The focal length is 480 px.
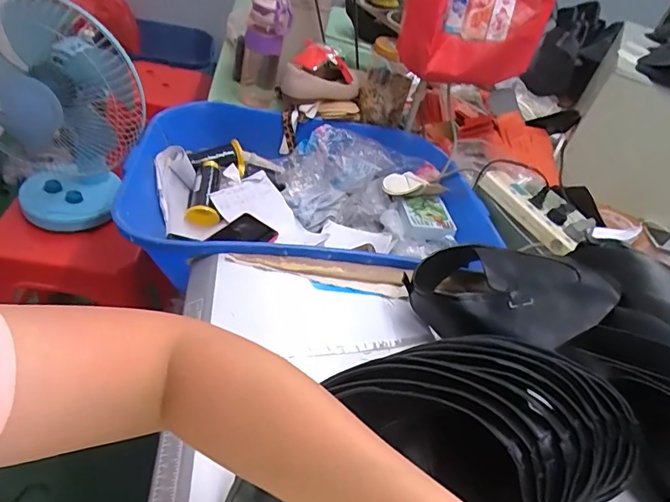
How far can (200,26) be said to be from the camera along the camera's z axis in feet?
7.79

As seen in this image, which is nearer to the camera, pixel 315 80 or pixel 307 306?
pixel 307 306

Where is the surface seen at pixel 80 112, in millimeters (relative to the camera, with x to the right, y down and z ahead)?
(-445, -242, 818)

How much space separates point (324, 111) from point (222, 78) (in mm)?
329

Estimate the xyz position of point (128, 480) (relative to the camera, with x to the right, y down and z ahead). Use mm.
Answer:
(-477, 531, 1087)

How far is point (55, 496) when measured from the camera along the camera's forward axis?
3.373 feet

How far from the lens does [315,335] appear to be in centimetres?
58.4

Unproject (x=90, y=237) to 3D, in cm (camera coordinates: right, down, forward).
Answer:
(-51.3, -2.9, 98.6)

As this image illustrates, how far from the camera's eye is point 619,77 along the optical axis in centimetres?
107.2

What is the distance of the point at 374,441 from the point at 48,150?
2.980 feet

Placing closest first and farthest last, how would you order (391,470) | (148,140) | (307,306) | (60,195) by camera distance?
1. (391,470)
2. (307,306)
3. (148,140)
4. (60,195)

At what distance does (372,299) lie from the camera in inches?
26.08

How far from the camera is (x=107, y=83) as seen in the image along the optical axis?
2.612 ft

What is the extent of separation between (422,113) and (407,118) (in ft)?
0.13

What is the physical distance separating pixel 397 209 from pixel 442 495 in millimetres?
769

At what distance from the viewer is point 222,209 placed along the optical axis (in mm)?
934

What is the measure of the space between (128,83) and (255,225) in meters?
0.33

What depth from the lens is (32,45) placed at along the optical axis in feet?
2.47

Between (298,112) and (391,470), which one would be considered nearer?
(391,470)

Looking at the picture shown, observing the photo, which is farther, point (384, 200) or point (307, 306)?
point (384, 200)

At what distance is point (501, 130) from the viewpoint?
1166 millimetres

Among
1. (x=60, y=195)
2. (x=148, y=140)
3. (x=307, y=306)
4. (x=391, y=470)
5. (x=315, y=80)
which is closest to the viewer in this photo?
(x=391, y=470)

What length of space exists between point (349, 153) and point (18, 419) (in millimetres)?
879
